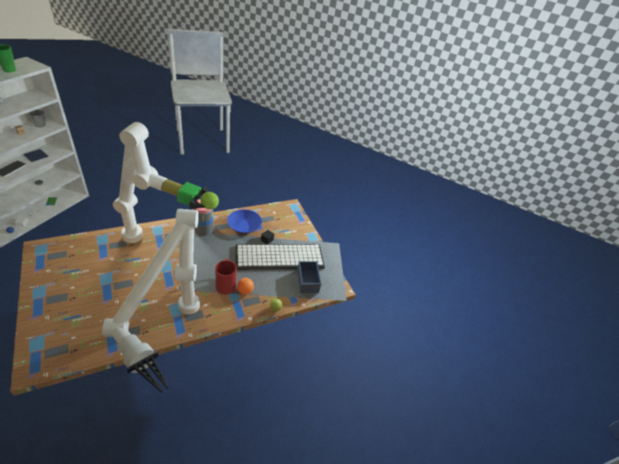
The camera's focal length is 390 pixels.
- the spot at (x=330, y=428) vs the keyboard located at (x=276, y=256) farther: the spot at (x=330, y=428)
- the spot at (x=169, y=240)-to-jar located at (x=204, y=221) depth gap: 0.4 metres
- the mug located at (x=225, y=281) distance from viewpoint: 1.4 metres
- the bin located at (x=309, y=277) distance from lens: 1.5 metres
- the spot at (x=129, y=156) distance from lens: 1.3 metres
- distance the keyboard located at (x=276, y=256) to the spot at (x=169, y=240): 0.5 metres
